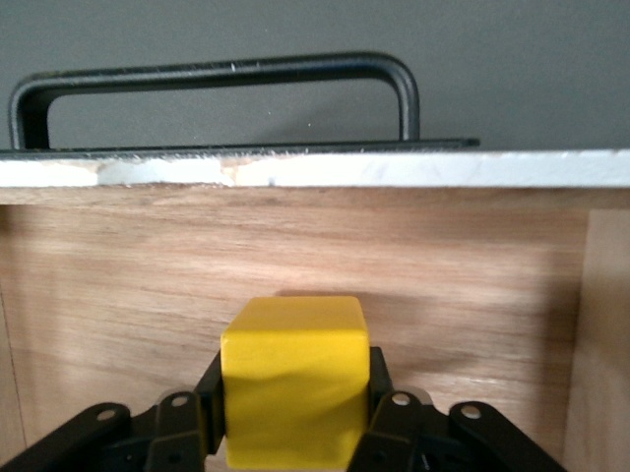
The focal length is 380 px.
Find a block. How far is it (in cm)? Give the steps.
Location: (293, 381)
Opposite edges: (223, 383), (368, 383)
Size in pixels = 368 - 223 = 145 px
Actual size: about 4.6 cm
Distance = focal length * actual size / size in pixels = 380 * 4.6 / 145 = 12.1 cm
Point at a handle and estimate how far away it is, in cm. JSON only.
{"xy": [212, 84], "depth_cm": 14.5}
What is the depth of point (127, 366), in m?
0.205
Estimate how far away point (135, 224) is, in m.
0.189
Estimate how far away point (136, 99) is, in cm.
28.5
